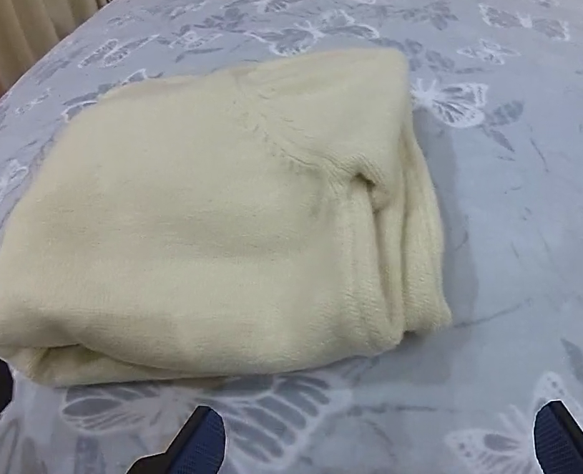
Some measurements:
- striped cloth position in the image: Not in this picture
- can see the sweater: True
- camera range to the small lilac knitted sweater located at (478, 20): No small lilac knitted sweater in view
- measured distance the point at (69, 6) to the point at (103, 311): 191.2 centimeters
